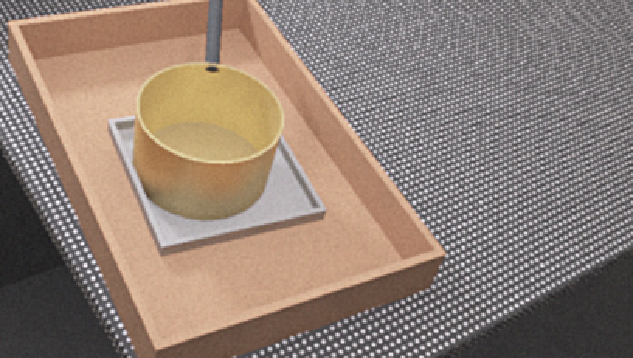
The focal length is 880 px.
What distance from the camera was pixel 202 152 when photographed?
1.275 meters

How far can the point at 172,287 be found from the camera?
111.1cm

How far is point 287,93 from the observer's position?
1.408 m

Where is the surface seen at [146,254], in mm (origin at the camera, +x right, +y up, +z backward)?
(-219, -97, -1136)

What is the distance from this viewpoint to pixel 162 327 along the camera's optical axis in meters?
1.067

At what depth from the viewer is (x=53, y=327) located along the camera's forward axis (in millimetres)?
1951

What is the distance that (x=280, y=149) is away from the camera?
1.317 m

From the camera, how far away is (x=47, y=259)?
2.019 metres

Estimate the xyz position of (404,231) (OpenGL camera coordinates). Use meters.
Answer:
(0.119, -0.071, -1.205)

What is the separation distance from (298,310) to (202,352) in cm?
12.4

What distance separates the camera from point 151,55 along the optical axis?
4.639ft

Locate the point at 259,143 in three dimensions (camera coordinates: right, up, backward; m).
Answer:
(-0.084, 0.053, -1.290)

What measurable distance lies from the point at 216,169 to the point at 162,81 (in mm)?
184

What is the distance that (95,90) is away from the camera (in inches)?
52.28
